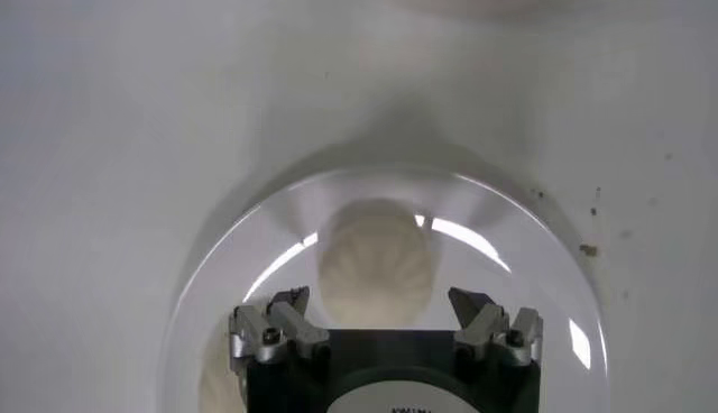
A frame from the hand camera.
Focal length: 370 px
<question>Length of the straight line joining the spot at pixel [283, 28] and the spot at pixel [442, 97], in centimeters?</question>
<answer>13 cm</answer>
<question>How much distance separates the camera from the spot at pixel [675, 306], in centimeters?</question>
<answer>29 cm</answer>
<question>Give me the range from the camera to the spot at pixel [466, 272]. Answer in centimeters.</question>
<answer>27 cm</answer>
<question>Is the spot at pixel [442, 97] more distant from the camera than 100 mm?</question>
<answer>yes</answer>
